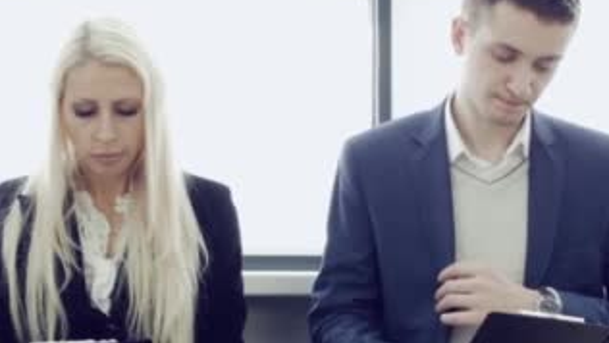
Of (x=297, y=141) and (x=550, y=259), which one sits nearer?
(x=550, y=259)

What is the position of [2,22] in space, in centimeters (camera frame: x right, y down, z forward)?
(-71, -35, 299)

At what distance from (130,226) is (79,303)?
17 centimetres

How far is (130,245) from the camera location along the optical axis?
2.30 m

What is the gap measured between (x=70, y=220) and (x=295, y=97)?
82 cm

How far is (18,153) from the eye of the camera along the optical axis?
2974 mm

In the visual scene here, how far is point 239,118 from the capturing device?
297 cm

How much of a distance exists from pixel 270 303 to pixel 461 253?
25.9 inches

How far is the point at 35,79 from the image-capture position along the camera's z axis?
117 inches

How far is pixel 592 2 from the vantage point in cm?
297

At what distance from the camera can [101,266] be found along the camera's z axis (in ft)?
7.54

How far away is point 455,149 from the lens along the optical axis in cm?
231

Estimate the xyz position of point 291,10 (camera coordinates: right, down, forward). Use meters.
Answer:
(-0.03, -0.38, 2.99)

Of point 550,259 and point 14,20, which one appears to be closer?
point 550,259

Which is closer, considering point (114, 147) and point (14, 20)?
point (114, 147)

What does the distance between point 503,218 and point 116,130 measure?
714mm

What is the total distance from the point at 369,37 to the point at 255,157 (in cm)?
38

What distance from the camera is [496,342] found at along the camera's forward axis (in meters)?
1.84

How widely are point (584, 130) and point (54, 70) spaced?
98 cm

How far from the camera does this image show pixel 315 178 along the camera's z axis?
297 cm

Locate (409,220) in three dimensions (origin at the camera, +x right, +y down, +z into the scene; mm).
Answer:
(187, 88, 2267)
